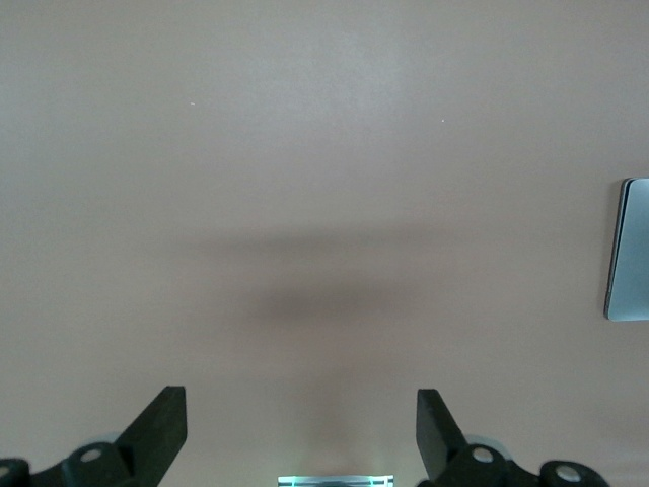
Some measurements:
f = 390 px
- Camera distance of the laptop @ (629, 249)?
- It's 0.552 meters away.
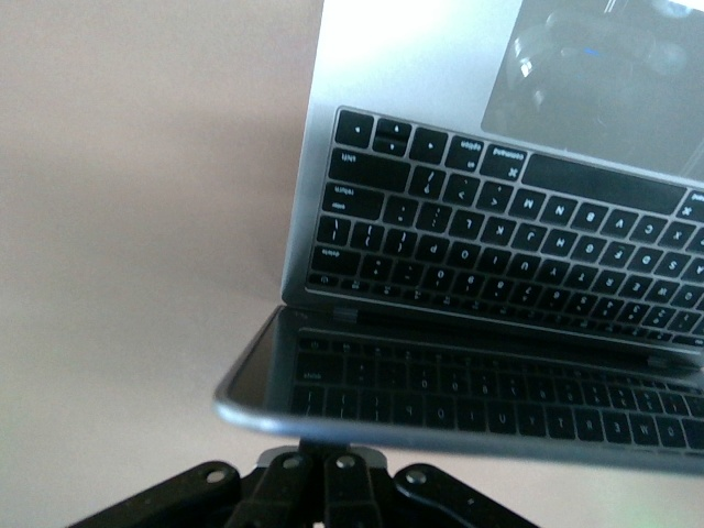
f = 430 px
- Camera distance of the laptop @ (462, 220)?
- It's 0.233 meters away.
